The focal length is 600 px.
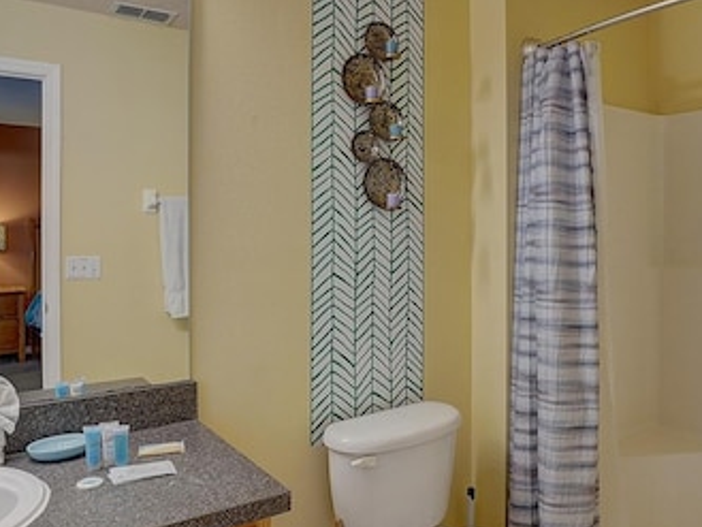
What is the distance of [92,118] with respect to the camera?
1.55m

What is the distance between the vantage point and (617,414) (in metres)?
2.50

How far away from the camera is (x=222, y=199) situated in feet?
5.80

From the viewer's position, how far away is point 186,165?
1678 millimetres

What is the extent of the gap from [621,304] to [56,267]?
2.16 meters

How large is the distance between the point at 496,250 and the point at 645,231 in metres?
0.93

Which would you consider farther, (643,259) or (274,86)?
(643,259)

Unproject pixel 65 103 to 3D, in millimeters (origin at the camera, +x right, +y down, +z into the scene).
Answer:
(-693, -394, 1514)

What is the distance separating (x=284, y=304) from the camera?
1.88m

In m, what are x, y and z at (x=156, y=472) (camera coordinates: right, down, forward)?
(-0.41, 0.44, 1.32)

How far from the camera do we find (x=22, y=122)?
148 cm

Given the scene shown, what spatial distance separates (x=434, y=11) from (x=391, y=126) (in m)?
0.49

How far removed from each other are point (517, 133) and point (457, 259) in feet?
1.66

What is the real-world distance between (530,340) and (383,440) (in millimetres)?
635

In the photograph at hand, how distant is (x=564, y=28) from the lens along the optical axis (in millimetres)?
2281

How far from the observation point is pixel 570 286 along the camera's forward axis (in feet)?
6.49

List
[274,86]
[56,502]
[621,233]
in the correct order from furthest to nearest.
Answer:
[621,233]
[274,86]
[56,502]

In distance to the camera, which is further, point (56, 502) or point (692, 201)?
point (692, 201)

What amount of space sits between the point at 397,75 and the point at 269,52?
1.56 ft

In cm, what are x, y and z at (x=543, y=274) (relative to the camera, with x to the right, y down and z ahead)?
(65, 3, 197)

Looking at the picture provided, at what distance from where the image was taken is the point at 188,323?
1.70 metres

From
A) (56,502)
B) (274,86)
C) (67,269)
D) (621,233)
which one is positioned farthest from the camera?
(621,233)

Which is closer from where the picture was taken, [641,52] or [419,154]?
[419,154]
